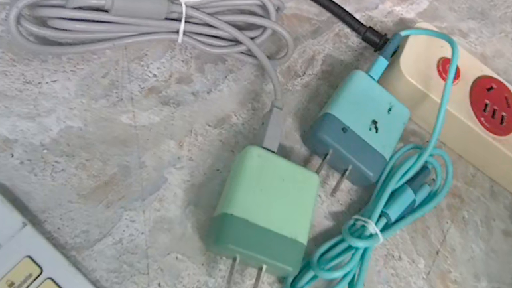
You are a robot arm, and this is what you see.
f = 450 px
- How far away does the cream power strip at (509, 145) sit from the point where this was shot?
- 27.0 cm
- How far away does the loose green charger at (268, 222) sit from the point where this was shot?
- 19.7 cm
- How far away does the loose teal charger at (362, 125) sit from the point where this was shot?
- 23.5 cm
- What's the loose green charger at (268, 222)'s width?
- 4.3 cm
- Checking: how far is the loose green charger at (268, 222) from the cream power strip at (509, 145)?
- 15.8 cm
